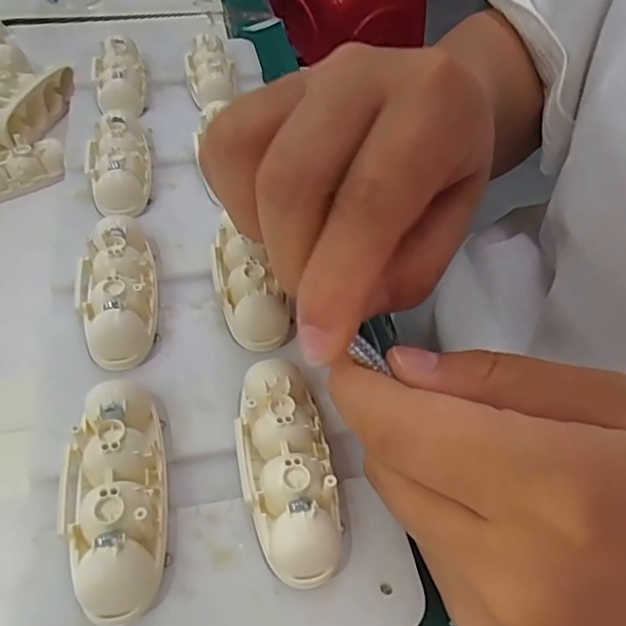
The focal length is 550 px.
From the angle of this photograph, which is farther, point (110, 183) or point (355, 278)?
point (110, 183)

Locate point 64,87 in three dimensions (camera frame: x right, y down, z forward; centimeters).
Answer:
(-13.4, -12.2, 29.5)

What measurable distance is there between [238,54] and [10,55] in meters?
0.13

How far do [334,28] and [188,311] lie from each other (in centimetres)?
123.3

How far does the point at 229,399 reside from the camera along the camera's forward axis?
17.0 cm

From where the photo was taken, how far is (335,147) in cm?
12.9

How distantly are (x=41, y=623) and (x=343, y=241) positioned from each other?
4.55 inches

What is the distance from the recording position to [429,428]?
11.9 cm

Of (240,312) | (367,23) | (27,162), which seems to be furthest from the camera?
(367,23)

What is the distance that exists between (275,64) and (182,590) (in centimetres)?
37.2

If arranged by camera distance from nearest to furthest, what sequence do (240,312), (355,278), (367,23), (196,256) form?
(355,278) → (240,312) → (196,256) → (367,23)

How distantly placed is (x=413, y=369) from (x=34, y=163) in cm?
21.6

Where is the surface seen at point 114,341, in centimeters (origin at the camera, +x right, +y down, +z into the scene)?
(-6.2, 0.9, 17.0)

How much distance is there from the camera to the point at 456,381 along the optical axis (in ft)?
0.44

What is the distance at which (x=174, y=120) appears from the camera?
267 mm

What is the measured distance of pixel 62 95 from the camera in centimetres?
29.5

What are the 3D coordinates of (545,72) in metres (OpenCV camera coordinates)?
(0.123, -0.127, 0.297)

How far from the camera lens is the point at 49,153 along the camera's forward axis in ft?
0.86

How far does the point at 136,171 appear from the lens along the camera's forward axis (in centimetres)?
22.5

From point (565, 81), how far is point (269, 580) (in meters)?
0.26

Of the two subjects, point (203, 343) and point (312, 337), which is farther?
point (203, 343)

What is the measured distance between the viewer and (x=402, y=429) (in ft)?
0.40
